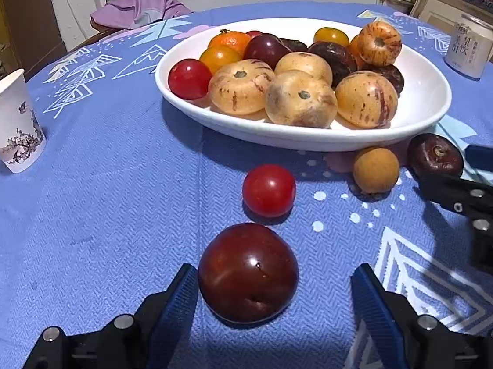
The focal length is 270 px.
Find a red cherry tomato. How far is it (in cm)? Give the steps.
Position in the image: (269, 190)
Opposite edges: (241, 187), (295, 196)
Size in pixels = √((295 − 241)² + (196 − 187)²) = 55 px
True size ≈ 2.7 cm
Distance from the camera = focal length × true size / size in pixels = 270 × 2.7 / 55 = 13.3 cm
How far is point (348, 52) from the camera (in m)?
0.189
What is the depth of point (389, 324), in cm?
7.2
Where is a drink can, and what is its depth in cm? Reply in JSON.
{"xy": [470, 46], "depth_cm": 25.5}
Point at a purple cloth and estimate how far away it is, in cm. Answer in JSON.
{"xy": [139, 11], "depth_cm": 72.7}
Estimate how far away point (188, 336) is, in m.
0.104
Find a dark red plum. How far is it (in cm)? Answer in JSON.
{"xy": [249, 274], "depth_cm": 9.3}
